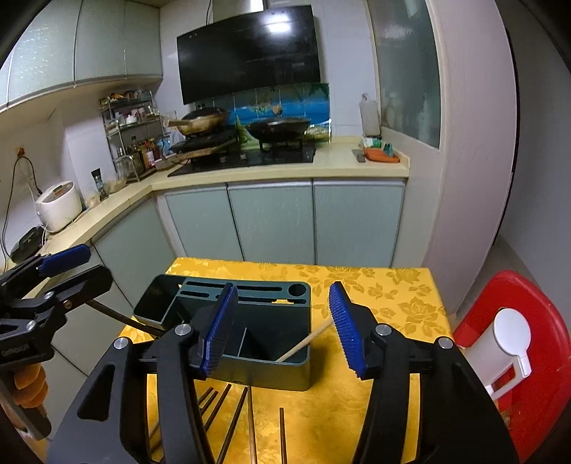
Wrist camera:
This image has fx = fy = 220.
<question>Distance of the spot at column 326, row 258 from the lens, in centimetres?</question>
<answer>~103.3cm</answer>
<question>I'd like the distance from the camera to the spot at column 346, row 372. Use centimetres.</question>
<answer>~27.7cm</answer>
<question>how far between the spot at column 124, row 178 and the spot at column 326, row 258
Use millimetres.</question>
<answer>~1235mm</answer>
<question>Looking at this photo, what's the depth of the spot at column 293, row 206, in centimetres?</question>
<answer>~90.8cm</answer>
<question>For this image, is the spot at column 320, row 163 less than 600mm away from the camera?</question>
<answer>nope</answer>
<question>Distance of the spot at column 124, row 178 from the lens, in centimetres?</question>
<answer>~103.2cm</answer>
